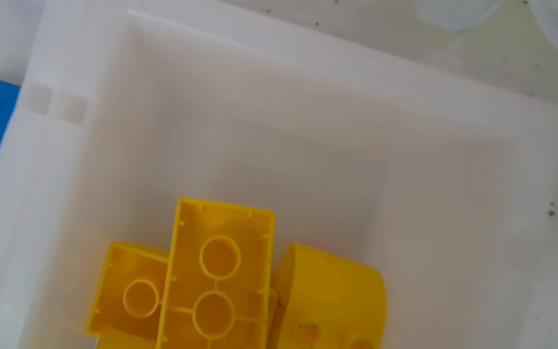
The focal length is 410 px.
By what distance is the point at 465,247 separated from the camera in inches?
4.50

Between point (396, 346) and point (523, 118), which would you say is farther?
point (396, 346)

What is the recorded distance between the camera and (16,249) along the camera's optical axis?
0.294 ft

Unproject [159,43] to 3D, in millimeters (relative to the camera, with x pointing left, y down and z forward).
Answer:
(33, -33, 107)

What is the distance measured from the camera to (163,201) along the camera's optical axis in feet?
0.560

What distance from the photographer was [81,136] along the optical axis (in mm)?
93

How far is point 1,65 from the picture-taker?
16.4 cm

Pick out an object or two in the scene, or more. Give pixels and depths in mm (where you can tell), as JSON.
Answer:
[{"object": "oblong yellow brick", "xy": [216, 317]}, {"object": "end bin", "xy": [336, 63], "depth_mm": 104}]

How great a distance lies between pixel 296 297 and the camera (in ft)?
0.452

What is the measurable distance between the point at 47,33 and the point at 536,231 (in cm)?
12.7

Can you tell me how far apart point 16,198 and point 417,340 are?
112 mm

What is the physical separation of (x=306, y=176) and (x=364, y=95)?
0.076 meters

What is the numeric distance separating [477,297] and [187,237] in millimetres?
77

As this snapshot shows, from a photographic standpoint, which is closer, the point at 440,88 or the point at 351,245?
the point at 440,88

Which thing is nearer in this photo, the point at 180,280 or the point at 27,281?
the point at 27,281

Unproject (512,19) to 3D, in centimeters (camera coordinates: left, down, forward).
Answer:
(-10.0, -6.4, 19.8)

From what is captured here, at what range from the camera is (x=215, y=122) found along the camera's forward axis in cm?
17.6

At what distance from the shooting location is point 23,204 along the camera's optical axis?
0.091 metres
